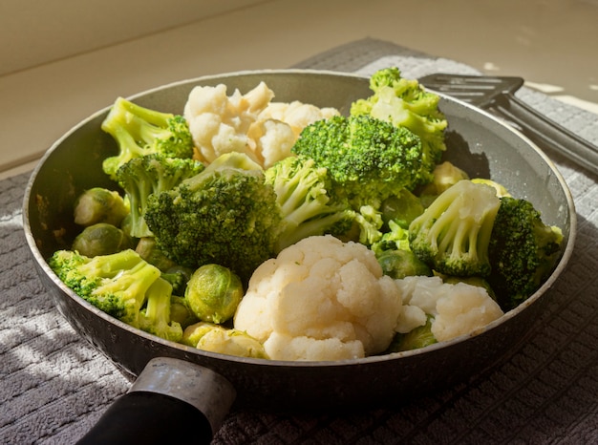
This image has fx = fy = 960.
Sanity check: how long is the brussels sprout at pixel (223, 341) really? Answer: 37 millimetres.
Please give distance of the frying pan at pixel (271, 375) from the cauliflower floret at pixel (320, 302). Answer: 59 millimetres.
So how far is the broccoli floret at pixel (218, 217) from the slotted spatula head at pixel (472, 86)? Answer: 257 millimetres.
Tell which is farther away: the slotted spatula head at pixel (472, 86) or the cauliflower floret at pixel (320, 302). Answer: The slotted spatula head.
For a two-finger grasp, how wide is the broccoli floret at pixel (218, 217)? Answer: 58 millimetres.
